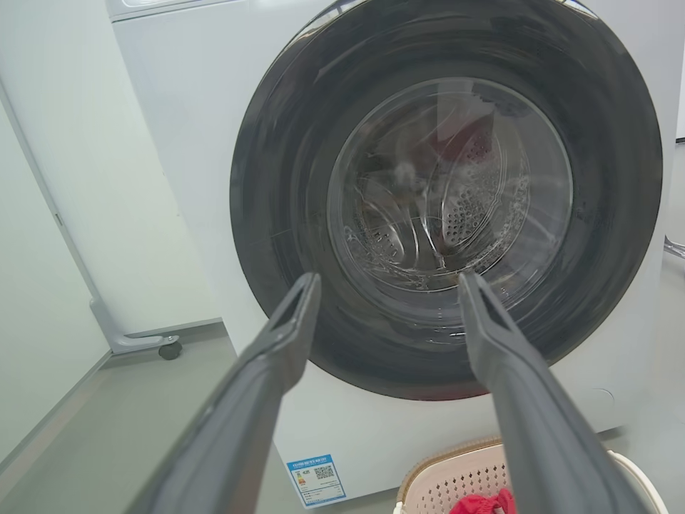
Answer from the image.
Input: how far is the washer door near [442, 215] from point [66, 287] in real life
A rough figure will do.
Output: 115 centimeters
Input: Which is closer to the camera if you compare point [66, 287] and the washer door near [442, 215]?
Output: the washer door near [442, 215]
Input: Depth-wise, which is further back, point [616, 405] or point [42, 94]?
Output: point [42, 94]
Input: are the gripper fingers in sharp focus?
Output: no, they're a bit blurry
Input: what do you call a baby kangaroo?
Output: a joey
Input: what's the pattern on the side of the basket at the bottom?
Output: it has rows of small round holes.
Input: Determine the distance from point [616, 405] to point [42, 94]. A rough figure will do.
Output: 151 centimeters
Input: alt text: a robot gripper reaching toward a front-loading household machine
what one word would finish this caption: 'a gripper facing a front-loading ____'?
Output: washer
